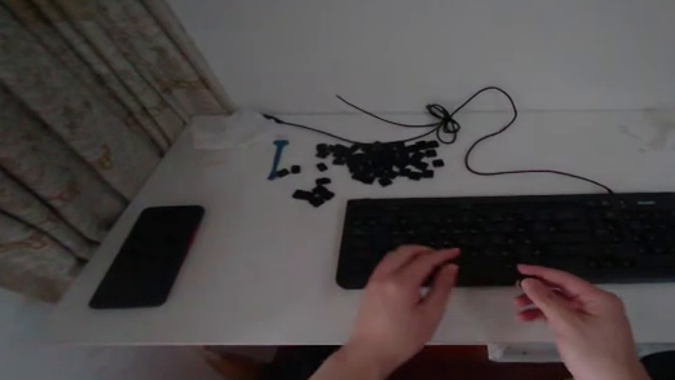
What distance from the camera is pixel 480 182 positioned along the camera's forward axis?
0.527m

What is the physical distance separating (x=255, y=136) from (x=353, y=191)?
215 millimetres

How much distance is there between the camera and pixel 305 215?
53.8cm

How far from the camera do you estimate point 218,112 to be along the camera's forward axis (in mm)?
688

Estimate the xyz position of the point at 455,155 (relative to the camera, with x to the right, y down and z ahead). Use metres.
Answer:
(0.171, -0.067, 0.560)

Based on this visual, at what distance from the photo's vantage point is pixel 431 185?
0.540 meters

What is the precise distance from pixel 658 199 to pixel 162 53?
2.253ft

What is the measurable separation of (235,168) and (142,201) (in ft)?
0.416

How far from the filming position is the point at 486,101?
1.911 feet

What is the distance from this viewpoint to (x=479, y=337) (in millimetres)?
410

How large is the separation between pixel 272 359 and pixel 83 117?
93.0cm

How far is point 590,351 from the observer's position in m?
0.283

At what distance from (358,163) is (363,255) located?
0.189 metres

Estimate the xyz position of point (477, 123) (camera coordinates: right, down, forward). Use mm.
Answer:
(210, -133, 571)

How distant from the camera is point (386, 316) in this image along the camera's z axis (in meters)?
0.348

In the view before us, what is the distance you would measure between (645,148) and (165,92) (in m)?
0.713

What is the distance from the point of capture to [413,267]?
0.368m

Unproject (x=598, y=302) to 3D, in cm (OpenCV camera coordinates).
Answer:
(21.5, 12.6, 30.8)
